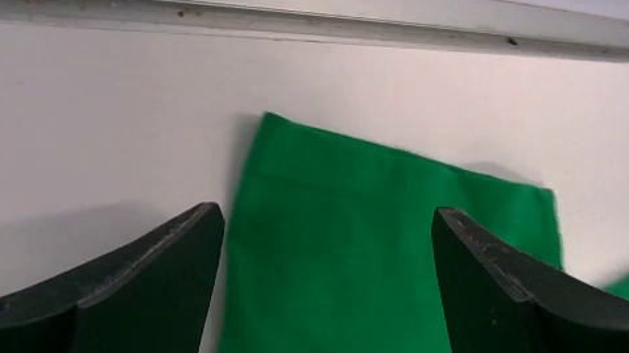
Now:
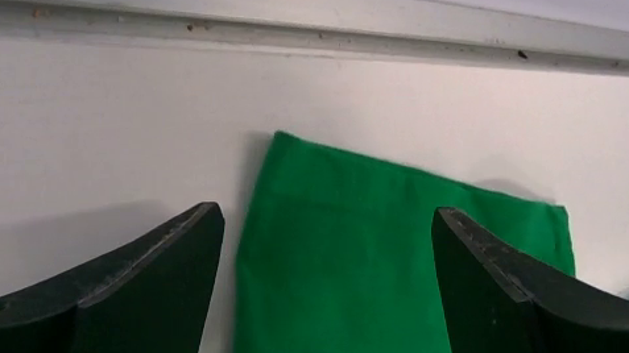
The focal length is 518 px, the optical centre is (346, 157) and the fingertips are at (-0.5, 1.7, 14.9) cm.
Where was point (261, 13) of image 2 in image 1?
out of view
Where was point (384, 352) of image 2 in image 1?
[372, 327]
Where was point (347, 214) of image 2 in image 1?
[334, 194]
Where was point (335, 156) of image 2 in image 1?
[323, 137]
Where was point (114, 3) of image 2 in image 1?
out of view
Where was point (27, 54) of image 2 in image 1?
[20, 38]
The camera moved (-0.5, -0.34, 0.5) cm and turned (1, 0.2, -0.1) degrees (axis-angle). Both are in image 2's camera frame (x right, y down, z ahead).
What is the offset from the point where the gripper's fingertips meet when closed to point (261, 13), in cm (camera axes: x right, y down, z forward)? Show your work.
In image 1: out of view, so can't triangulate
Depth: about 18.9 cm
Right of the camera = (x - centre x) * depth / focal length = (261 - 346) * 18.9 / 518 = -3.1 cm
Down from the camera = (y - centre y) * depth / focal length = (13 - 157) * 18.9 / 518 = -5.3 cm
Offset = (right, down, depth) - fingertips = (-3.1, -5.3, 18.9) - (-0.5, 1.7, 14.9) = (-2.6, -7.0, 4.0) cm
Between the fingers? no
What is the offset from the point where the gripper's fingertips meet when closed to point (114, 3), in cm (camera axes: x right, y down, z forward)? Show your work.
In image 1: out of view, so can't triangulate
Depth: about 16.2 cm
Right of the camera: about -7.4 cm
Down from the camera: about -4.9 cm
Offset = (right, down, depth) - fingertips = (-7.4, -4.9, 16.2) - (-0.5, 1.7, 14.9) = (-6.9, -6.6, 1.3) cm
Between the fingers? no
